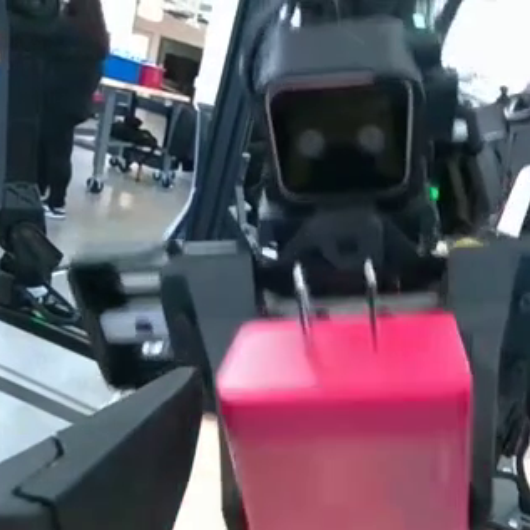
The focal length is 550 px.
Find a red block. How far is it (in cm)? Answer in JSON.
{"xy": [346, 408], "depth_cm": 9.4}
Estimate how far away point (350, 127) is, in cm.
16.6
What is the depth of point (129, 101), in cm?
535.1
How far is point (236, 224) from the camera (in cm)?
60.1
